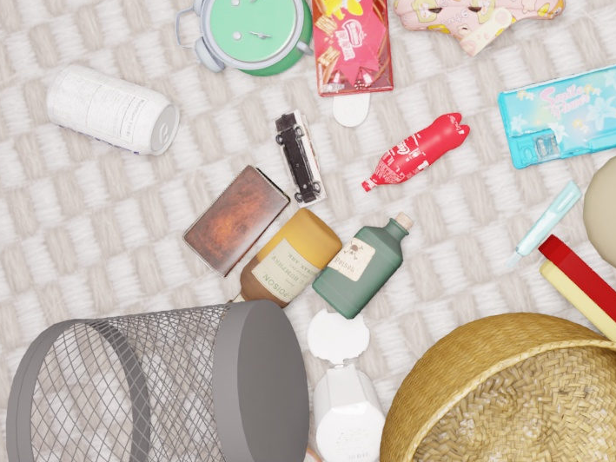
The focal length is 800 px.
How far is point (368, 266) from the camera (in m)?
0.880
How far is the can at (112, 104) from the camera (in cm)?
94.6
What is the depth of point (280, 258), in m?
0.883
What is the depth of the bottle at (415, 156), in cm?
92.7
